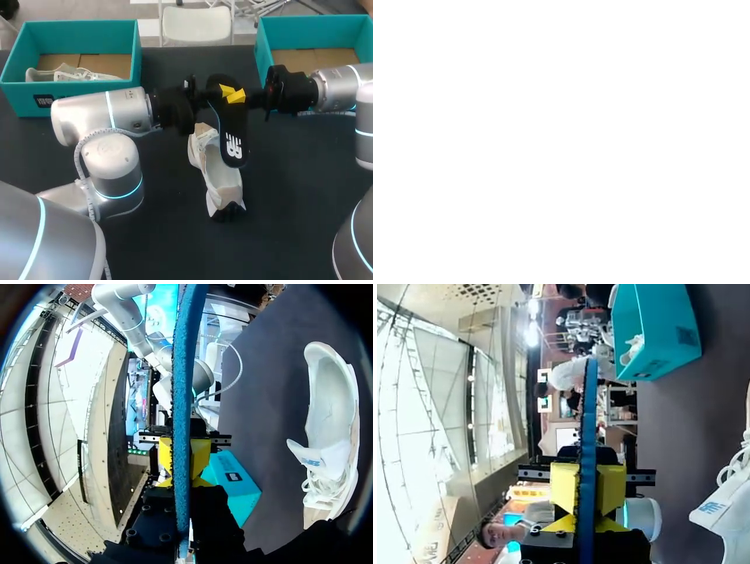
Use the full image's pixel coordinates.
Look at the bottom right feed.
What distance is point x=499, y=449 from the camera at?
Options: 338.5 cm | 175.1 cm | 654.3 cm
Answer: 654.3 cm
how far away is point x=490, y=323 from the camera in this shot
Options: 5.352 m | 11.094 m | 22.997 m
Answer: 5.352 m
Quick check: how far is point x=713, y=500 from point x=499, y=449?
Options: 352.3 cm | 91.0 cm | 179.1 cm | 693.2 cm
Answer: 693.2 cm
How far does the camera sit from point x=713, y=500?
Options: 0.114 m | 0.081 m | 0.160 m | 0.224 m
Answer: 0.114 m
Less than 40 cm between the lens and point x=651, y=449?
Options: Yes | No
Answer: No
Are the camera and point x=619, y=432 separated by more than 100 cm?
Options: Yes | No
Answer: Yes
